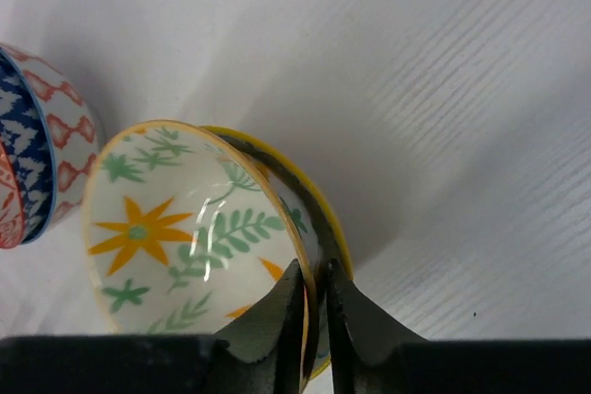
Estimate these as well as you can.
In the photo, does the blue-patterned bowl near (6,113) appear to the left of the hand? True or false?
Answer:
True
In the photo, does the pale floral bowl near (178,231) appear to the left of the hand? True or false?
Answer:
True
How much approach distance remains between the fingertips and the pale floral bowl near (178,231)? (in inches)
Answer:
About 1.6in
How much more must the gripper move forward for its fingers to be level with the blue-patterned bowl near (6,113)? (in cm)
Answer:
About 7.0cm
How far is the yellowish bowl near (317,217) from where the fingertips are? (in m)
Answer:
About 0.016m
